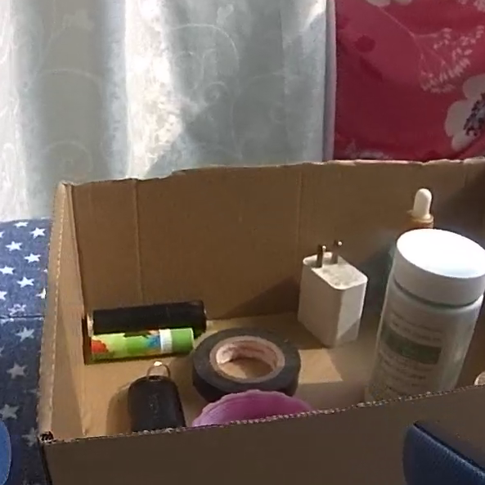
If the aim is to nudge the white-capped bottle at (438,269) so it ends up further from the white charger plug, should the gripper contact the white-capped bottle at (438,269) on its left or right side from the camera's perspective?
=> Left
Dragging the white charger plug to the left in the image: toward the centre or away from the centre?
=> Toward the centre
